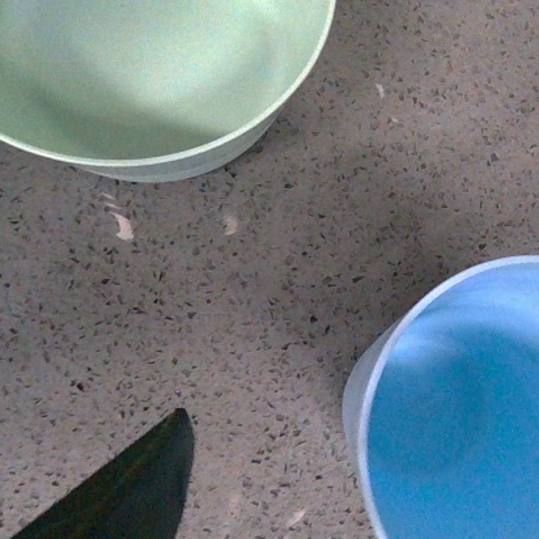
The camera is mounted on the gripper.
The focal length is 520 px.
the mint-green bowl seen at <122, 79> left or right of hand	left
the mint-green bowl seen at <122, 79> distance along gripper axis (cm)	11.8
Wrist-cam up/down from the gripper's centerline toward the mint-green bowl seen at <122, 79>	up
